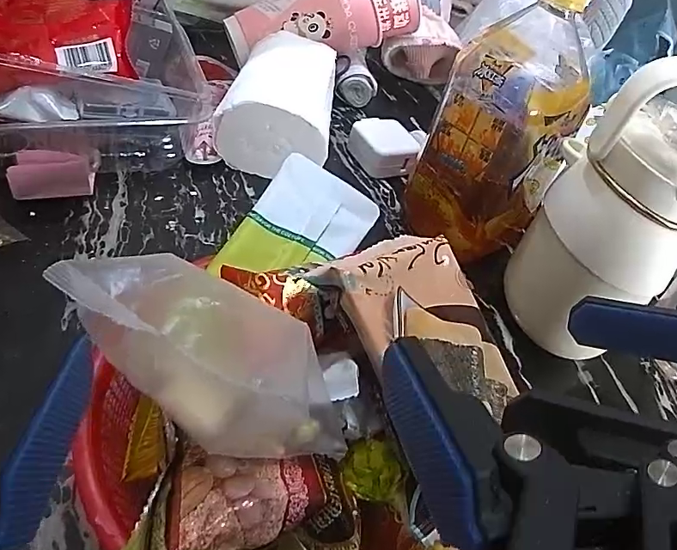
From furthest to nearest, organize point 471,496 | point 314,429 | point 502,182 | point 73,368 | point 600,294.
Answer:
point 502,182 → point 600,294 → point 314,429 → point 73,368 → point 471,496

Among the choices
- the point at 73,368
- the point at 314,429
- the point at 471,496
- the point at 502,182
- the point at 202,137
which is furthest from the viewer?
the point at 202,137

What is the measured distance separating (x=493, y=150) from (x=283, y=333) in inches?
7.87

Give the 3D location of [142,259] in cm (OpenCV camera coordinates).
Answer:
(-6.1, -0.4, 15.6)

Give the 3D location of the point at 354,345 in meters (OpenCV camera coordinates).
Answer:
(0.006, 0.024, 0.179)

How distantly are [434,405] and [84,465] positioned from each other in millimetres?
120

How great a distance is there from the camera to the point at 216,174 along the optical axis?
1.178ft

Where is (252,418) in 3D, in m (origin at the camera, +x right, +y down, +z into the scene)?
(-0.023, 0.041, 0.145)

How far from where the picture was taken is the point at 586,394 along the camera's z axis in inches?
12.37

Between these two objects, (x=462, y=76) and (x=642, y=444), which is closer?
(x=642, y=444)

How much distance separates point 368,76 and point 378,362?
0.36 meters

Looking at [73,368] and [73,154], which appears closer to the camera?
[73,368]

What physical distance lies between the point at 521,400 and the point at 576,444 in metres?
0.02

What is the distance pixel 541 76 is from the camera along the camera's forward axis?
268 millimetres

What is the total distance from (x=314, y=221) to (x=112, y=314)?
0.396 feet

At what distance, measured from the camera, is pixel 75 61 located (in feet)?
0.96

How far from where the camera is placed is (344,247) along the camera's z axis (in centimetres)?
24.3

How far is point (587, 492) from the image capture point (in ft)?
0.25

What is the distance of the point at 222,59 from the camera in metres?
0.46

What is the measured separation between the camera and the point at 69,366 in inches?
3.77

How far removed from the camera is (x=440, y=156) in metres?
0.33

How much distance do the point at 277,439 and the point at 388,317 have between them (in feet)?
0.18

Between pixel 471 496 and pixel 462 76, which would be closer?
pixel 471 496
